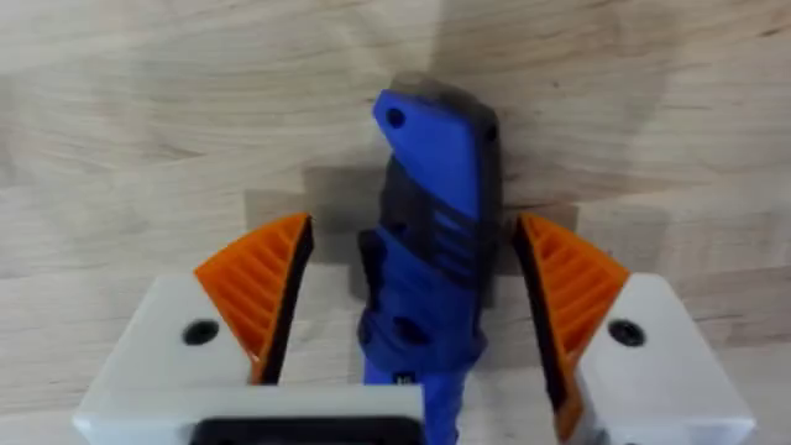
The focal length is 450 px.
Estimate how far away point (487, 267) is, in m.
0.181
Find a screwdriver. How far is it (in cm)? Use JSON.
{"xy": [431, 235], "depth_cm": 16.6}
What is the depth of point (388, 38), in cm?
17.8
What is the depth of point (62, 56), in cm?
18.7
